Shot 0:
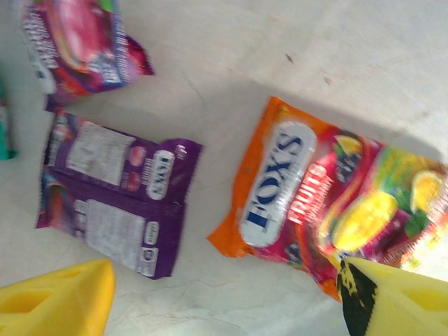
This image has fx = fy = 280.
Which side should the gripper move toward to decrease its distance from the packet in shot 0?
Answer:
Right.
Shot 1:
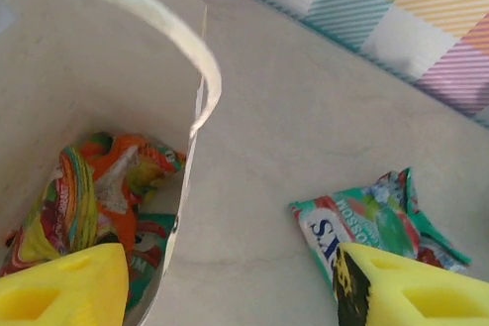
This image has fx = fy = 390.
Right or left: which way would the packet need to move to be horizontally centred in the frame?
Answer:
Right.
